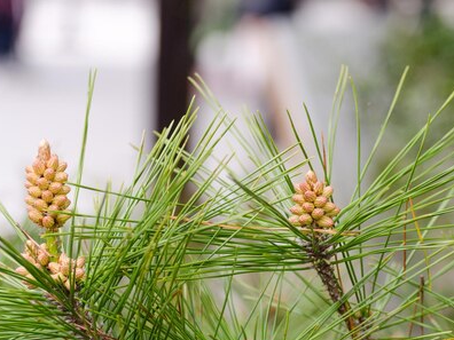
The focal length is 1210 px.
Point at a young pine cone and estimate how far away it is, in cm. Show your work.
Location: (47, 189)
Endpoints: (44, 140), (49, 230)
Size in pixels = √((49 − 44)² + (230 − 140)²) = 90 px
Physical size ≈ 3.9 cm
Depth = focal length × physical size ÷ size in pixels = 1210 × 3.9 ÷ 90 = 52.4 cm
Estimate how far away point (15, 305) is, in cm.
51.4
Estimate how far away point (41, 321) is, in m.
0.512
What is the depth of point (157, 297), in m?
0.531
